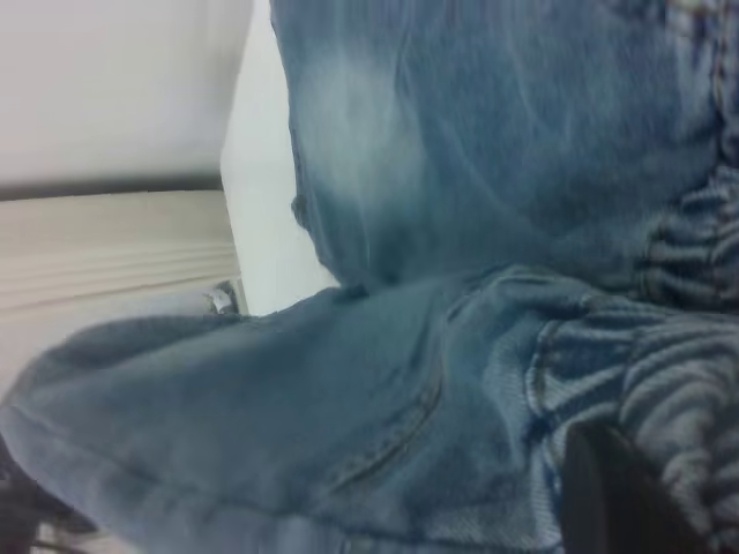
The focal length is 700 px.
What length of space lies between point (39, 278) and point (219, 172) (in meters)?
0.297

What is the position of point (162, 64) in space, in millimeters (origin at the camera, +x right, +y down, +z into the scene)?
(-216, -237, 761)

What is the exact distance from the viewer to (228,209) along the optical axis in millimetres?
973

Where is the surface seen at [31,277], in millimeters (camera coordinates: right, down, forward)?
(-431, -9, 921)

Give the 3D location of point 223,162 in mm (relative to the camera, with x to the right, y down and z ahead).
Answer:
(-188, -164, 946)

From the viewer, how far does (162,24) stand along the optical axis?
69.8 centimetres

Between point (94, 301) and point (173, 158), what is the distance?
0.764ft

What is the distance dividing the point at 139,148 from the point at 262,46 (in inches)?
14.24

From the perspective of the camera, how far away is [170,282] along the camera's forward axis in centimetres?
102.7

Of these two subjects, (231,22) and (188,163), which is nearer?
(231,22)

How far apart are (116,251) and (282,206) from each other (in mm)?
386

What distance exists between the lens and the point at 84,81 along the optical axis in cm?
76.2

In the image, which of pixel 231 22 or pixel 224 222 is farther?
pixel 224 222

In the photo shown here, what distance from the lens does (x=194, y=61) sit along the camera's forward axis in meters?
0.773

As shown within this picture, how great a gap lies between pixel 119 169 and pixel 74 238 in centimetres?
11.7

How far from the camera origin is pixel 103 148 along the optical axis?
91.5 centimetres

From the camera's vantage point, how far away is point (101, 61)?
73.4 cm

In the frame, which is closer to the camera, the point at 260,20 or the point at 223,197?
the point at 260,20

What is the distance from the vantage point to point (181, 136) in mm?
932

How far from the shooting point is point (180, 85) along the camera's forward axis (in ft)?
2.669

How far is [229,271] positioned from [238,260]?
2.4 cm
